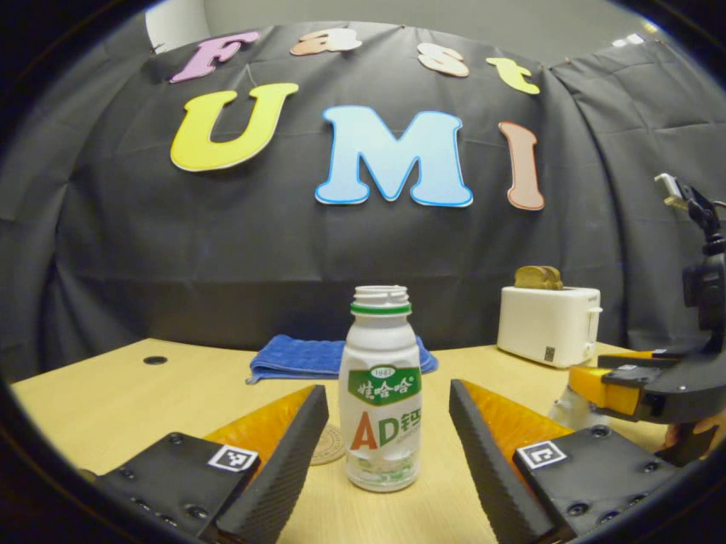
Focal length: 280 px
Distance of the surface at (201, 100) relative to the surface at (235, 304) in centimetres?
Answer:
70.2 cm
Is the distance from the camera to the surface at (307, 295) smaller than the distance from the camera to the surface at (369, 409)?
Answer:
No
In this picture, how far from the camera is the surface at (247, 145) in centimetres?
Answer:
57.9 cm
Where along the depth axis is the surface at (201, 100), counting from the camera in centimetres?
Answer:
55.8 cm
